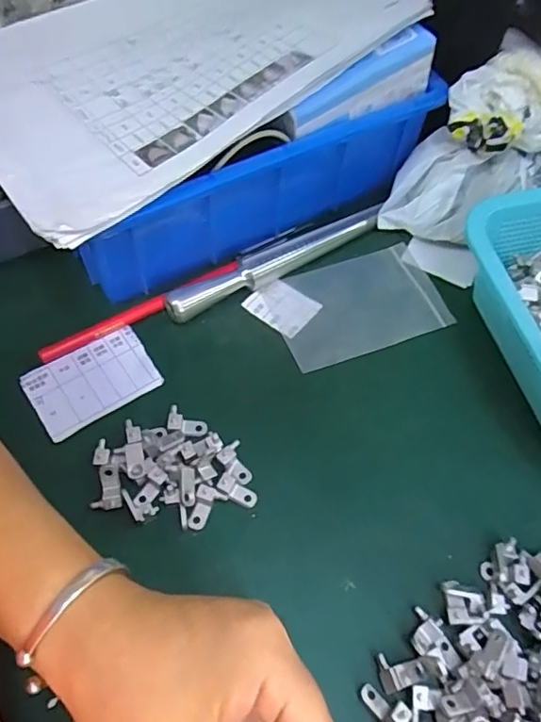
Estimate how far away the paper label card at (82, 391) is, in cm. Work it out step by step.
Edge pixels: (35, 412), (146, 350)
Real size ~ 8.3 cm
Apparent size = sqrt((146 - 35)**2 + (412 - 350)**2) = 127 px
Focal length ~ 550 px
Distance = focal length * real size / apparent size = 550 * 8.3 / 127 = 35.9 cm
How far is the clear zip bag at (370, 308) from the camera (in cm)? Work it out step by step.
Edge pixels: (284, 340), (438, 291)
Real size ~ 11.8 cm
Apparent size = sqrt((438 - 284)**2 + (340 - 291)**2) = 162 px
Distance = focal length * real size / apparent size = 550 * 11.8 / 162 = 40.1 cm
